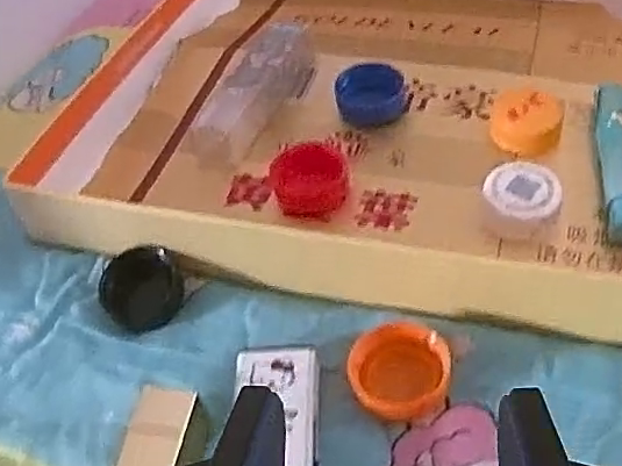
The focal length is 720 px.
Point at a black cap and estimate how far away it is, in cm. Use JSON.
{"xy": [138, 288], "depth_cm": 23.9}
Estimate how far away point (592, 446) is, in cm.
19.8
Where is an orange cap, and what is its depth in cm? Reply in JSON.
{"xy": [526, 119], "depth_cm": 28.3}
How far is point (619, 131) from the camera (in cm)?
27.7
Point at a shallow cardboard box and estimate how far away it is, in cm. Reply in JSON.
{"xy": [409, 279], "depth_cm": 22.4}
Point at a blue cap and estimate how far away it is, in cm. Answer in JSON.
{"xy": [371, 97], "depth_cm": 30.7}
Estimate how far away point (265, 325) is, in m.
0.23
